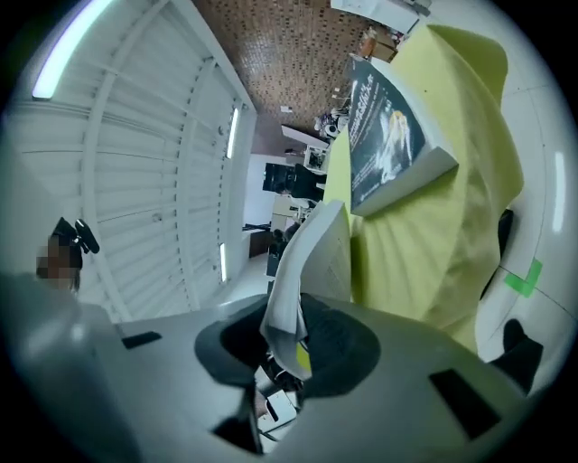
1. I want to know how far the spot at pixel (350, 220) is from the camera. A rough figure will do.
31 cm
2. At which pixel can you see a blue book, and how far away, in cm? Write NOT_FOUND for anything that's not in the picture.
(385, 136), 13 cm
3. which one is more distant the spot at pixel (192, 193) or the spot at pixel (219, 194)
the spot at pixel (219, 194)
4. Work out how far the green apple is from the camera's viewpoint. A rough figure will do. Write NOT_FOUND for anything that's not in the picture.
NOT_FOUND
